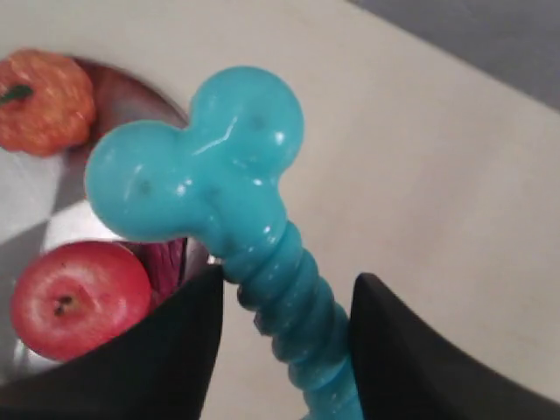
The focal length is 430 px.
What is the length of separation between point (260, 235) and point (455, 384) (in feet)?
0.178

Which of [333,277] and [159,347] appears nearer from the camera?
[159,347]

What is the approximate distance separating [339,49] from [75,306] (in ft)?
0.930

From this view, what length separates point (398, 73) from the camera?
37.7 cm

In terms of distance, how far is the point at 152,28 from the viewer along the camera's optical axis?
36.3 cm

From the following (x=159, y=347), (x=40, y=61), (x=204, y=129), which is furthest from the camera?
(x=40, y=61)

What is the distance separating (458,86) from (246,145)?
32.8 cm

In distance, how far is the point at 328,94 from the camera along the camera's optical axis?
36.8cm

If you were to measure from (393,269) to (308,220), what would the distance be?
7.9cm

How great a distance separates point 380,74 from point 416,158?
0.261 ft

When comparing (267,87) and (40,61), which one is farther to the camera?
(40,61)

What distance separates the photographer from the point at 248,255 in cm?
10.6

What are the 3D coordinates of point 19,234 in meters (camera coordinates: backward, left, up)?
(-0.326, 0.194, -0.031)

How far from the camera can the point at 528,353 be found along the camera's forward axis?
0.352 meters

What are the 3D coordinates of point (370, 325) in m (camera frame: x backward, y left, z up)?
(-0.099, -0.021, -0.030)

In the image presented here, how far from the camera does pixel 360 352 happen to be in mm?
106

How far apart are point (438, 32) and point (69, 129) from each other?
0.313 m

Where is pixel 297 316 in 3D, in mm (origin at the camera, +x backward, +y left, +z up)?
(-108, -5, -31)

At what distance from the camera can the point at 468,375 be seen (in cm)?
7.0

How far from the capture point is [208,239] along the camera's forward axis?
0.106 meters

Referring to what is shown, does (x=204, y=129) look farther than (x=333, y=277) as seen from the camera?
No

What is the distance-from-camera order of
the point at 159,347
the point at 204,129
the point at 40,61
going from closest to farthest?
the point at 159,347 < the point at 204,129 < the point at 40,61

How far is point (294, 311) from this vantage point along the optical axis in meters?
0.108
